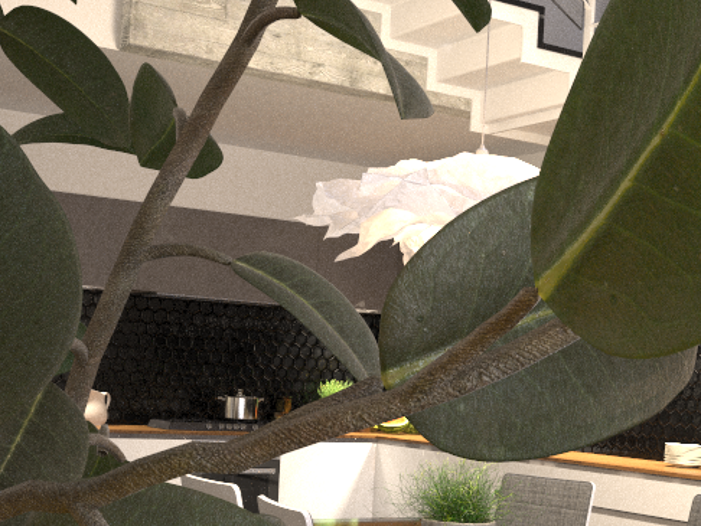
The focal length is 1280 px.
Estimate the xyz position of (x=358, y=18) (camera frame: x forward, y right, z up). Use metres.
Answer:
(0.71, 0.01, 0.13)

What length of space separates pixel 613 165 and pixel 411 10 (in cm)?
625

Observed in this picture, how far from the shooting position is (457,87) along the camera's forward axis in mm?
6887

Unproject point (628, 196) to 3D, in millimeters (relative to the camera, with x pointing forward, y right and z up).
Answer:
(377, 82, 20)

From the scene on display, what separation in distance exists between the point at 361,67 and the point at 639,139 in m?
6.32

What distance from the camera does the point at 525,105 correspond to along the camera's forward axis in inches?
260

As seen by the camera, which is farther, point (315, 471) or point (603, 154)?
point (315, 471)

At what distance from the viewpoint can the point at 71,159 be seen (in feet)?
26.2

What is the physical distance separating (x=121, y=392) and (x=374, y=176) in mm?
4707

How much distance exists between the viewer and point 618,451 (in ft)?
23.2

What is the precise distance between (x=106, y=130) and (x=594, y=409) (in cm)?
66

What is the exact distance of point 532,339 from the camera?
44 centimetres

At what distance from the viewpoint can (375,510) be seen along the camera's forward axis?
8.15 m

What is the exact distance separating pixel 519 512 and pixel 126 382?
12.7ft

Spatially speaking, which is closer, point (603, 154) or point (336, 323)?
point (603, 154)

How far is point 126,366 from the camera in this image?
8.06 m

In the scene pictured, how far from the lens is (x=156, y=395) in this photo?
815 centimetres

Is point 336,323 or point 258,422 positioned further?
point 258,422

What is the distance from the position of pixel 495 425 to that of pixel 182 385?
7859 mm

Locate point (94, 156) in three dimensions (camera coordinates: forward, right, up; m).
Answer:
(8.05, -1.56, 0.64)

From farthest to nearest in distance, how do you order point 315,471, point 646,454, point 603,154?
1. point 315,471
2. point 646,454
3. point 603,154

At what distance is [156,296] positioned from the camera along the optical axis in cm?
815

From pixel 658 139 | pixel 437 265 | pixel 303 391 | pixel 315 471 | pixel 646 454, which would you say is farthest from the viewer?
pixel 303 391
